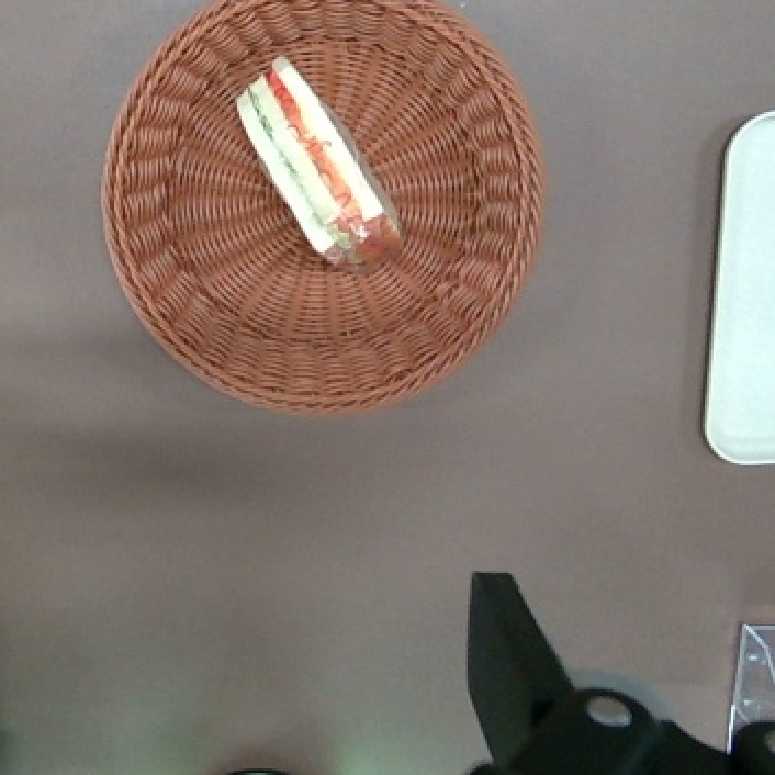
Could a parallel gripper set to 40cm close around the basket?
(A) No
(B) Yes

B

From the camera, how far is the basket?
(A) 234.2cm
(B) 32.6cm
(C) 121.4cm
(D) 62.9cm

D

